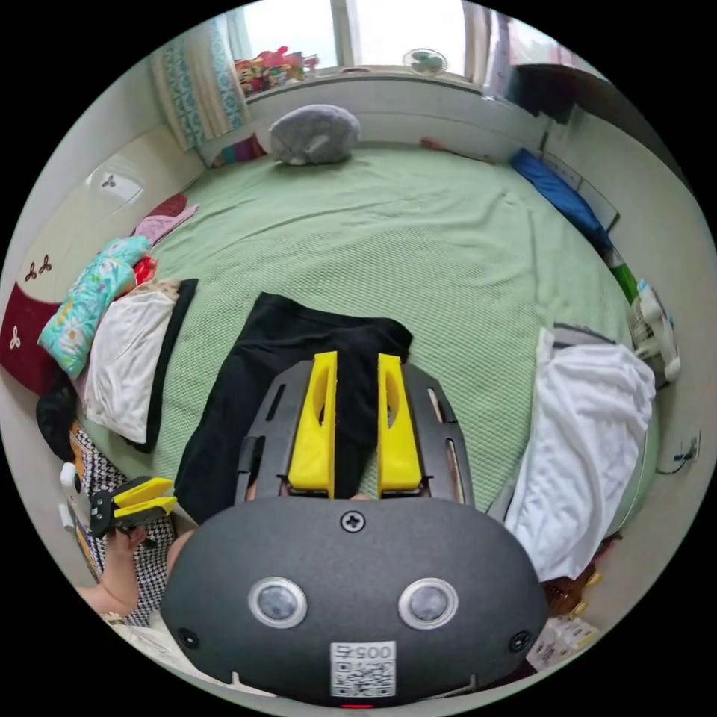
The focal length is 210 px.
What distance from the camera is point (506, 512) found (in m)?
0.18

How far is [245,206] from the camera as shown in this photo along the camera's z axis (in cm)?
52.9

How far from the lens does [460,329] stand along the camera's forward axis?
29.3 cm

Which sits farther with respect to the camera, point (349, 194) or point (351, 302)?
point (349, 194)

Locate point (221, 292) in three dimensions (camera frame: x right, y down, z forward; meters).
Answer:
(-0.295, -0.148, 0.369)

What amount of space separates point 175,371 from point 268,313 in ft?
0.77

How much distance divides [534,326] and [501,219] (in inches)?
14.50

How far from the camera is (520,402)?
0.24 meters

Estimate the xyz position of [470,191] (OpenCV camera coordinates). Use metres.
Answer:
(0.352, -0.549, 0.482)

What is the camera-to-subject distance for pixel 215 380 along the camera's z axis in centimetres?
29.9

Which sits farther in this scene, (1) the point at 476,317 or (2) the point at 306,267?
(2) the point at 306,267

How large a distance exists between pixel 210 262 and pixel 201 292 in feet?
0.34

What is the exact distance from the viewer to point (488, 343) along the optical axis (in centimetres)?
28.1

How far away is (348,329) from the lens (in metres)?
0.30

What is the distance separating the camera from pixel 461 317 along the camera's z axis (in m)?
0.30

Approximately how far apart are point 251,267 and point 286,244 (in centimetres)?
9.3

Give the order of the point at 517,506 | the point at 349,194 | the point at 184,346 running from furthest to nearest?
1. the point at 349,194
2. the point at 184,346
3. the point at 517,506

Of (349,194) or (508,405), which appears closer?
(508,405)

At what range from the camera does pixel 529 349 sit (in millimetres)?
272

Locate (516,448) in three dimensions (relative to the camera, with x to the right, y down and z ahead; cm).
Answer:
(21.5, 11.8, 22.5)

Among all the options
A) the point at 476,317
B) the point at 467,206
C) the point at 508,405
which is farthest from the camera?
the point at 467,206

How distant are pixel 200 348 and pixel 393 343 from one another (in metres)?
0.35

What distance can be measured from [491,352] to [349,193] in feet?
1.92
